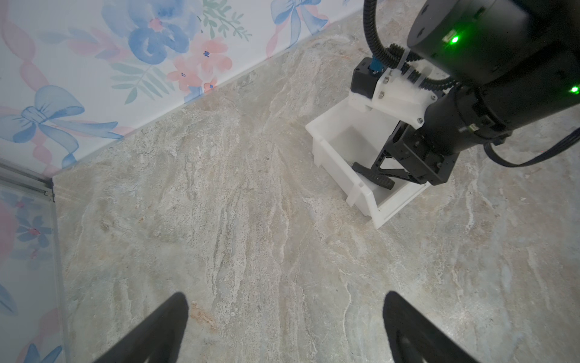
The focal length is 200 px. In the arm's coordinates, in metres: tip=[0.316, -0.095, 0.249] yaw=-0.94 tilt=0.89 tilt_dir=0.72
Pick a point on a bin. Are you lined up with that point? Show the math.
Bin: pixel (332, 157)
Where the gripper would land if it went straight down: (303, 285)
Error right in the picture ~ 0.051 m
Error up in the picture ~ 0.165 m
Picture right, in the arm's axes = (cos(yaw), sin(yaw)) = (cos(-0.94), sin(-0.94)) = (0.590, -0.808)
Picture up, in the arm's axes = (-sin(yaw), cos(yaw)) = (0.808, 0.590)
Move = error right * picture right + error up * picture up = 0.051 * (0.590, -0.808) + 0.165 * (0.808, 0.590) = (0.163, 0.056) m
Goal = tip + move = (0.316, -0.095) + (0.163, 0.056) = (0.479, -0.039) m
Length of the move = sqrt(0.163**2 + 0.056**2) = 0.172 m
Lined up (within 0.02 m)? 0.172 >= 0.02, so no
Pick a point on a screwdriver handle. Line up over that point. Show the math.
Screwdriver handle: pixel (375, 179)
Where the gripper would land if it went straight down: (303, 285)
Error right in the picture ~ 0.126 m
Error up in the picture ~ 0.153 m
Picture right, in the arm's axes = (cos(yaw), sin(yaw)) = (cos(-0.94), sin(-0.94)) = (0.590, -0.808)
Picture up, in the arm's axes = (-sin(yaw), cos(yaw)) = (0.808, 0.590)
Move = error right * picture right + error up * picture up = 0.126 * (0.590, -0.808) + 0.153 * (0.808, 0.590) = (0.198, -0.012) m
Goal = tip + move = (0.316, -0.095) + (0.198, -0.012) = (0.514, -0.107) m
Length of the move = sqrt(0.198**2 + (-0.012)**2) = 0.198 m
Already lined up (within 0.02 m)? 0.198 >= 0.02, so no
